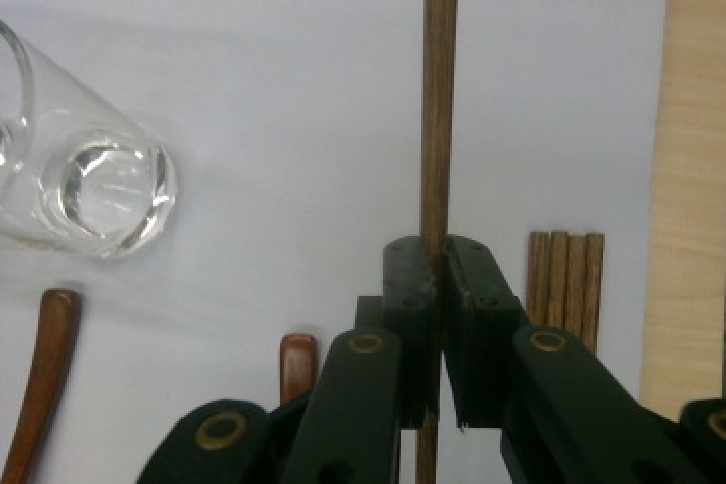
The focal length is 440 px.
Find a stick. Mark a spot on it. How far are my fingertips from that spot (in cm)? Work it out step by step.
Where the fingertips would meet: pixel (427, 268), depth ≈ 11.2 cm
Stick: pixel (59, 307), depth ≈ 19.4 cm
Ahead = object depth - fingertip depth = 19.4 - 11.2 = 8.2 cm
Right of the fingertips ≈ -15.8 cm
Down from the fingertips ≈ 2.2 cm
Total distance = √(ahead² + right² + down²) = √(8.2² + (-15.8)² + 2.2²) = 17.9 cm
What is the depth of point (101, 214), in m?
0.16
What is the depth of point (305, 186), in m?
0.20
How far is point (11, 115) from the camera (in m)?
0.15
